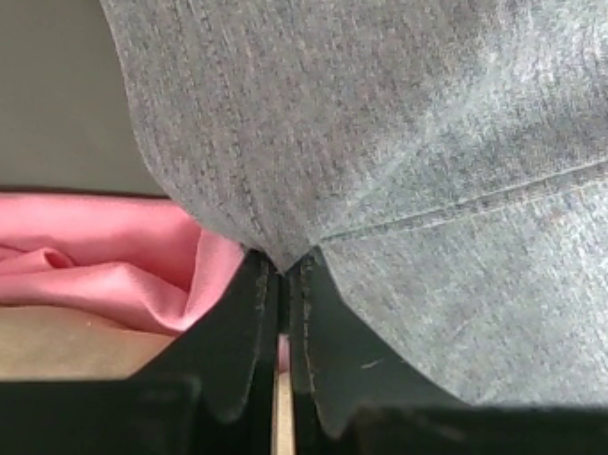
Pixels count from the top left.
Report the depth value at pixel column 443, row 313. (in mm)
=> Maybe 231mm.
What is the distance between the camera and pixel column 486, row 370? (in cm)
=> Pixel column 486, row 370 sits about 25.3cm away.
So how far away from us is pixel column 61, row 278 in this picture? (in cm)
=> Maybe 22.8cm.
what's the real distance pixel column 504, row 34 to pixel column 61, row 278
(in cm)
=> Close to 15.8cm.
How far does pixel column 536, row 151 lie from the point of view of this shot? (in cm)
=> Pixel column 536, row 151 sits about 17.5cm away.
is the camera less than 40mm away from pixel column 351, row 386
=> No.
